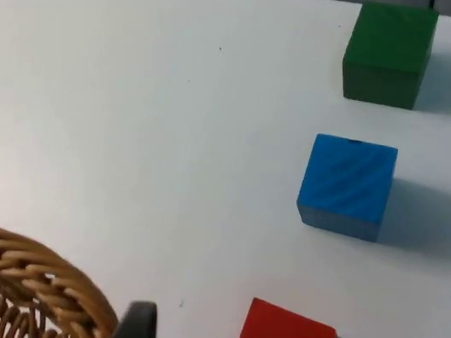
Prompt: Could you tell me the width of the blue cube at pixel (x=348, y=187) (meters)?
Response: 0.050 meters

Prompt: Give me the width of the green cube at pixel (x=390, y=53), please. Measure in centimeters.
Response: 5.1 centimeters

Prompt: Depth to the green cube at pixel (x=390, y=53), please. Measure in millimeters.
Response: 339 millimeters

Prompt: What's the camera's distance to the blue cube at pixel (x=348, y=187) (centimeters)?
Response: 31.2 centimeters

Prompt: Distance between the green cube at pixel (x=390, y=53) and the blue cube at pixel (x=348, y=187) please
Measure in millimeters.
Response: 98 millimeters

